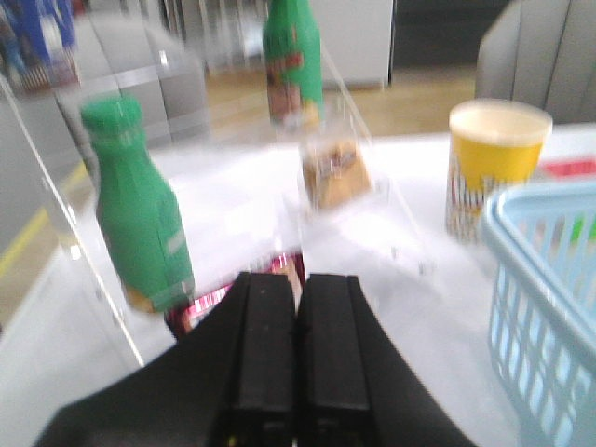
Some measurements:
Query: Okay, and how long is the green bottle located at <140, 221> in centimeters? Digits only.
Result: 18.7
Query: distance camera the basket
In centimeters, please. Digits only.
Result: 43.4
